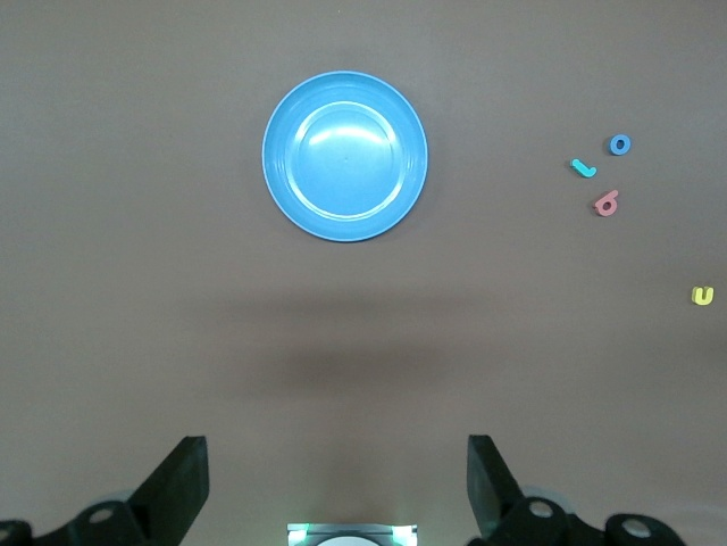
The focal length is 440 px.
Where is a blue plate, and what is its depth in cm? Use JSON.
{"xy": [344, 142], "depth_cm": 54.2}
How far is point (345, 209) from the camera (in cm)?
55.8
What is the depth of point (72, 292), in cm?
57.9
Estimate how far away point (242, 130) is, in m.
0.541
